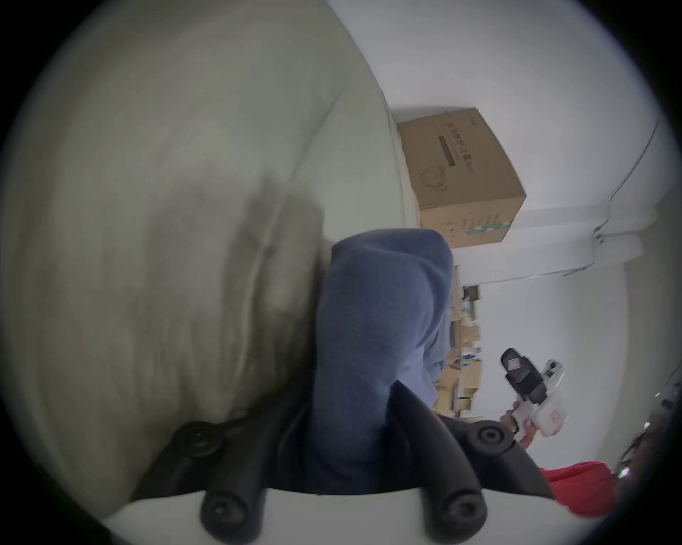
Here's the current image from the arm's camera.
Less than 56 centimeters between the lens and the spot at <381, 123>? Yes
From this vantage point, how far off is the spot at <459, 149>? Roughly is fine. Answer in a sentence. Along the camera's viewing axis, the spot at <459, 149> is 72 centimeters out.
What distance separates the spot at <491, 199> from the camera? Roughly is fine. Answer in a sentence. The depth of the spot at <491, 199> is 62 centimeters.
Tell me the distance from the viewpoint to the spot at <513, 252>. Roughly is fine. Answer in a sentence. Relative to the camera, the spot at <513, 252> sits at a depth of 233 centimeters.
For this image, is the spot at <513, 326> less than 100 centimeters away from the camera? No
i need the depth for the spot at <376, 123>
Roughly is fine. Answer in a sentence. The photo places the spot at <376, 123> at a depth of 32 centimeters.
